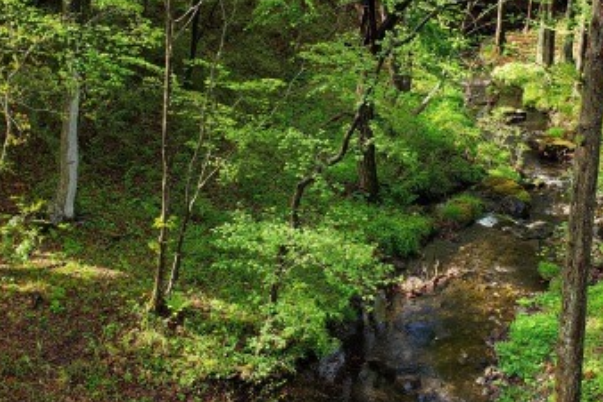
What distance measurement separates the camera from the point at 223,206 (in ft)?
57.7

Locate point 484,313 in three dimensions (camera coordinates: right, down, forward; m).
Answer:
(4.21, 2.59, 15.54)

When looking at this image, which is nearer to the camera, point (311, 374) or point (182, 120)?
point (311, 374)

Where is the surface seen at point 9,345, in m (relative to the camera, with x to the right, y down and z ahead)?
(-4.69, 2.34, 11.69)

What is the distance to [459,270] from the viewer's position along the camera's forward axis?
1737cm

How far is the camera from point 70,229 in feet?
49.7

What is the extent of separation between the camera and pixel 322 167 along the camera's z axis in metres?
13.3

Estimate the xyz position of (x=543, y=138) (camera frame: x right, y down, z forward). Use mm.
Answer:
(9662, -2496, 26744)

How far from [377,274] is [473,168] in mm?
11683

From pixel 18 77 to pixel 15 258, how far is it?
3.39 m

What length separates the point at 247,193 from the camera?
729 inches

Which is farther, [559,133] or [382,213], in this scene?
[559,133]

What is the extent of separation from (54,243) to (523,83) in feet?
65.2

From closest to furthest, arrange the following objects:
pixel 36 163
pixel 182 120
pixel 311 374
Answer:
pixel 311 374 < pixel 36 163 < pixel 182 120

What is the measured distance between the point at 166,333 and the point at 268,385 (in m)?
2.07

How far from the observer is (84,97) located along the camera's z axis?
17.9 meters

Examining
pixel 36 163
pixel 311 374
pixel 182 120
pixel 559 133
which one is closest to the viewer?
pixel 311 374

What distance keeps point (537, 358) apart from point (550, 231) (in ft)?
22.1

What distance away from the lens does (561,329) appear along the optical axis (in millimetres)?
8773

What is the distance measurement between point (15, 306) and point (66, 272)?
1.40 m

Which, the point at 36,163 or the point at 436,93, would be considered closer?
the point at 36,163

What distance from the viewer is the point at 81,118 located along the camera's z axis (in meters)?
18.9

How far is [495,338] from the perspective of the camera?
14.6 meters
